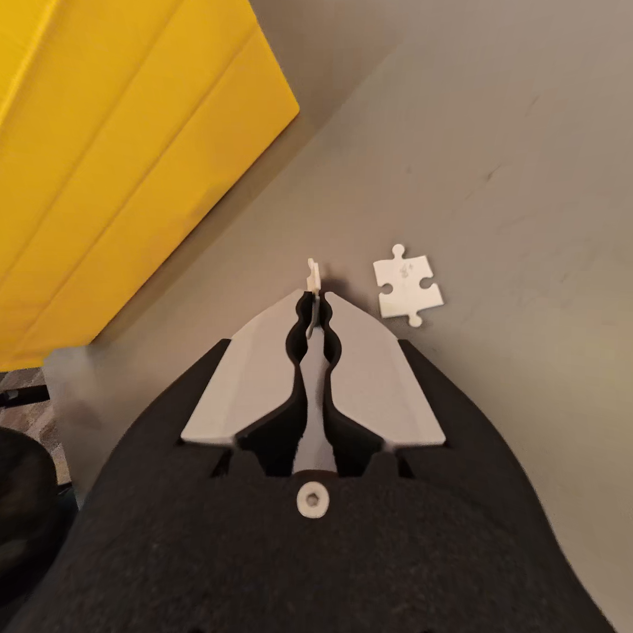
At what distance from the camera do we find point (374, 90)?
0.471ft

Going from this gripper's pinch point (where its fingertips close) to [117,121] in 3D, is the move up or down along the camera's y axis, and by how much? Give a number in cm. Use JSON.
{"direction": "up", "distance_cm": 7.3}

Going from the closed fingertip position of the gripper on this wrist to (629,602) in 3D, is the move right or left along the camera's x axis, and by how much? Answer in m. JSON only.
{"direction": "right", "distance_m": 0.109}

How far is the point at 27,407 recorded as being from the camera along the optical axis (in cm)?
165.2

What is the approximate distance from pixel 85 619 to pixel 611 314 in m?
0.161

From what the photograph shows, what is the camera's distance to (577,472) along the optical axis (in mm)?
100

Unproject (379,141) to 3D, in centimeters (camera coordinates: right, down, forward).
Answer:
(3.4, -9.3, 14.1)

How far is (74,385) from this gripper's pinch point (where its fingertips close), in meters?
0.263

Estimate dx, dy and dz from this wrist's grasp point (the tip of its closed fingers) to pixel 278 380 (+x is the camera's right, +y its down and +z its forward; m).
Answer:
(-0.011, 0.029, -0.065)

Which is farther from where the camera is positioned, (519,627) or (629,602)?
(629,602)

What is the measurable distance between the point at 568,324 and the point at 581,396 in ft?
0.091

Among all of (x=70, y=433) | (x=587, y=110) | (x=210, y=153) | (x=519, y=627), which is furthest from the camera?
(x=70, y=433)

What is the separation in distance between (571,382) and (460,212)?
8.2 cm

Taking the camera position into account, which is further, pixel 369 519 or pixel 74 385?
pixel 74 385

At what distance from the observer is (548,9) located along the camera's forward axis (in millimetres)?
113

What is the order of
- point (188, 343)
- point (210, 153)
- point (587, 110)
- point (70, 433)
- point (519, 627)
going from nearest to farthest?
point (519, 627)
point (587, 110)
point (210, 153)
point (188, 343)
point (70, 433)

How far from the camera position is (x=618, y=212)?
0.100 meters

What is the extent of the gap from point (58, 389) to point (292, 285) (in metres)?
0.279

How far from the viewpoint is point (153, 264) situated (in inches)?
8.04

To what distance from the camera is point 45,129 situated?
10.3 centimetres

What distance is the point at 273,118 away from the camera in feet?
0.502

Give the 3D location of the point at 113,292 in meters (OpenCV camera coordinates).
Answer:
(-0.156, -0.019, 0.204)

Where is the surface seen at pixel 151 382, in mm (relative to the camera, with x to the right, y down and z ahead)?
(-127, 51, 205)

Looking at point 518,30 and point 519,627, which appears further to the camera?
point 518,30

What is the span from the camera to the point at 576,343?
0.103 metres

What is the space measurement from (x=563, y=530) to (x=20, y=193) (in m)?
0.263

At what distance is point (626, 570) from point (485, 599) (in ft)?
0.363
